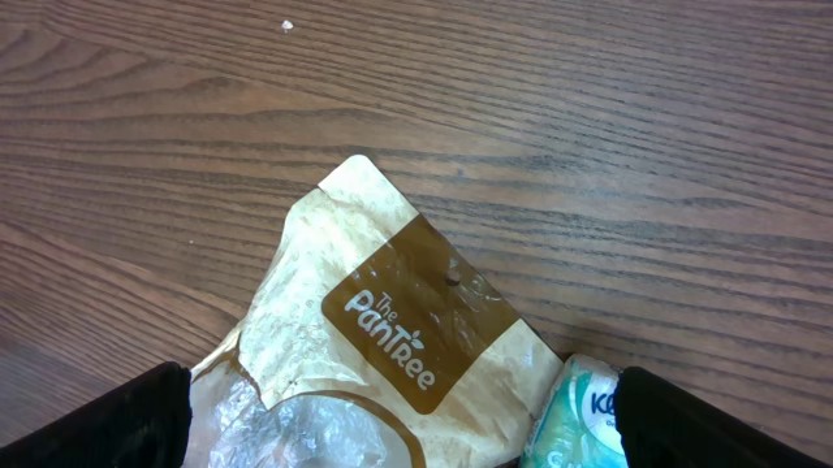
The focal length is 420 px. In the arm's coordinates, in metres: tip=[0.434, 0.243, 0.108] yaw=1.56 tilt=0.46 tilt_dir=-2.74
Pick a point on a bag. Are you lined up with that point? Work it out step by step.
Bag: pixel (391, 325)
Going straight down, the gripper lands at: (457, 303)
Offset right in the image: about -0.028 m
Offset up in the image: about -0.008 m
Image right, in the arm's axes = (cos(yaw), sin(yaw)) = (cos(1.56), sin(1.56)) = (0.011, 1.000)
Image up, in the arm's axes = (-sin(yaw), cos(yaw)) = (-1.000, 0.011)
Move = offset right * image right + offset up * image up = -0.028 * (0.011, 1.000) + (-0.008) * (-1.000, 0.011) = (0.008, -0.028) m
New position = tip + move = (0.434, 0.243) + (0.008, -0.028) = (0.442, 0.215) m
Length of the move = sqrt(0.008^2 + (-0.028)^2) = 0.029 m
Lined up (within 0.02 m)? 0.029 >= 0.02, so no
